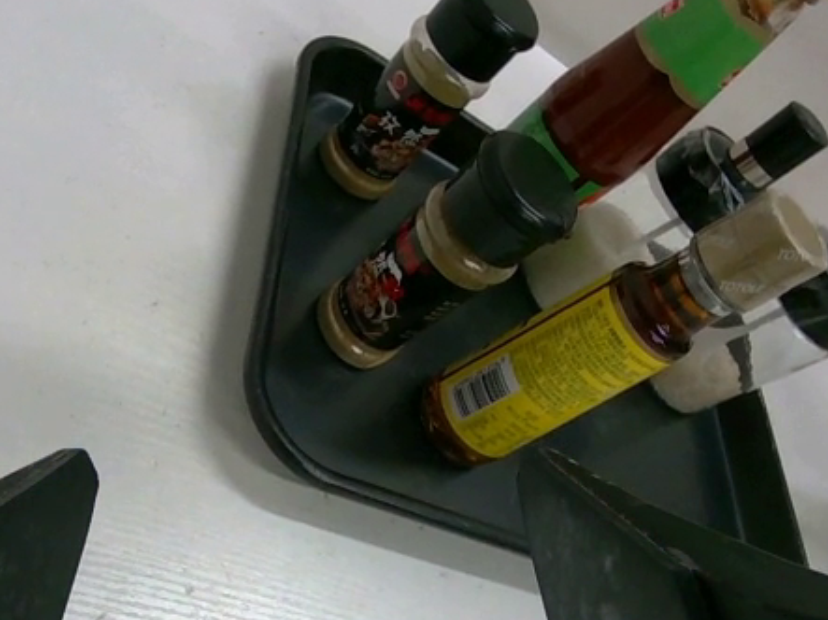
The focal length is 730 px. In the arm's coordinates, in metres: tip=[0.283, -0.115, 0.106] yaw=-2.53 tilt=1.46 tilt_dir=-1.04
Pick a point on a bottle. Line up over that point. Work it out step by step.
Bottle: pixel (479, 25)
Going straight down, the gripper lands at: (133, 580)
Error right in the image ~ 0.065 m
Error up in the image ~ 0.194 m
Image right, in the arm's axes = (cos(yaw), sin(yaw)) = (cos(-2.53), sin(-2.53)) = (-0.819, -0.574)
Image up, in the arm's axes = (-sin(yaw), cos(yaw)) = (0.574, -0.819)
Move = error right * image right + error up * image up = 0.065 * (-0.819, -0.574) + 0.194 * (0.574, -0.819) = (0.058, -0.196) m
Goal = tip + move = (0.283, -0.115) + (0.058, -0.196) = (0.341, -0.311) m
Length of the move = sqrt(0.058**2 + (-0.196)**2) = 0.204 m
Lined up to begin with (within 0.02 m)? 0.204 >= 0.02, so no
